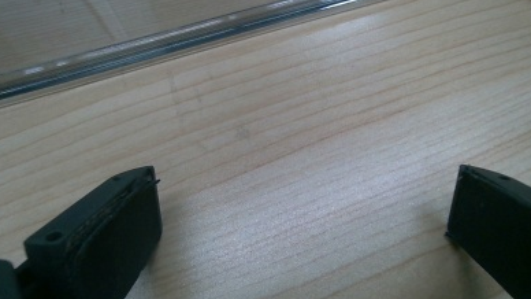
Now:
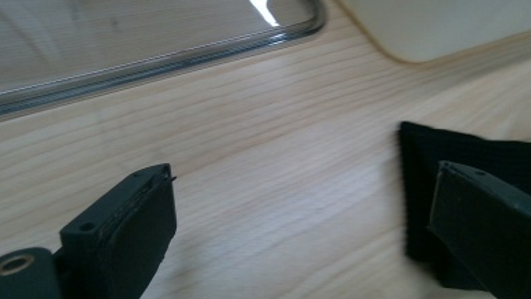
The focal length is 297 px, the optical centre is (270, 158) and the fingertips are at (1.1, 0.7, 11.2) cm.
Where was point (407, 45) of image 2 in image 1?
out of view
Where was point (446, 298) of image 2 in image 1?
out of view
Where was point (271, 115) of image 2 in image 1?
[386, 85]
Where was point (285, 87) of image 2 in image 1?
[400, 47]
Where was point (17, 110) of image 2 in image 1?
[84, 76]
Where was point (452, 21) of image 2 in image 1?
out of view
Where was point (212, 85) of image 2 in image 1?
[307, 46]
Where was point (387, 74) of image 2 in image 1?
out of view
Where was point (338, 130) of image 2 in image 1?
[481, 106]
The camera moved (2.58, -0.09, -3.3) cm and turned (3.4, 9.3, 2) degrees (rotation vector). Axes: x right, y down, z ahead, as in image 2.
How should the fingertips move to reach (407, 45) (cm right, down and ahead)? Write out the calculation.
Match in image 1: out of view, so can't triangulate
Depth ~ 18.3 cm
Right of the camera = (x - centre x) * depth / focal length = (407 - 270) * 18.3 / 297 = 8.4 cm
Down from the camera = (y - centre y) * depth / focal length = (45 - 158) * 18.3 / 297 = -7.0 cm
Offset = (right, down, depth) - fingertips = (8.4, -7.0, 18.3) - (1.1, 0.7, 11.2) = (7.3, -7.7, 7.1) cm
Between the fingers? no
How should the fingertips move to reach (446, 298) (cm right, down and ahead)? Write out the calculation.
Match in image 1: out of view, so can't triangulate
Depth ~ 12.3 cm
Right of the camera = (x - centre x) * depth / focal length = (446 - 270) * 12.3 / 297 = 7.3 cm
Down from the camera = (y - centre y) * depth / focal length = (298 - 158) * 12.3 / 297 = 5.8 cm
Offset = (right, down, depth) - fingertips = (7.3, 5.8, 12.3) - (1.1, 0.7, 11.2) = (6.2, 5.1, 1.1) cm
Between the fingers? no
